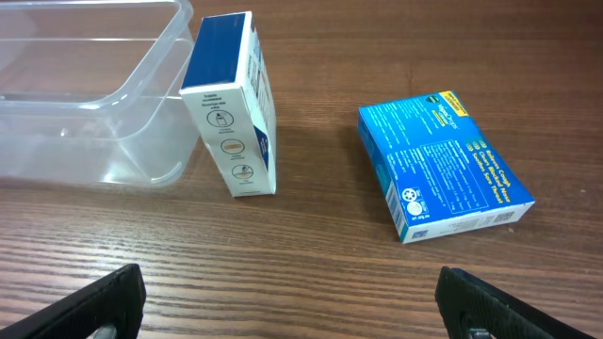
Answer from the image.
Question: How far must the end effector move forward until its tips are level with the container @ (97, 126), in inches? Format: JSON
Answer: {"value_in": 4.3}

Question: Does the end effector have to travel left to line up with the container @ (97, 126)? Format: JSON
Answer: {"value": true}

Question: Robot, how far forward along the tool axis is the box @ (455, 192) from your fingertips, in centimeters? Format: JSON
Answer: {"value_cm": 10.0}

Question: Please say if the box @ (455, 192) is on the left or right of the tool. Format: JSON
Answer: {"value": "right"}

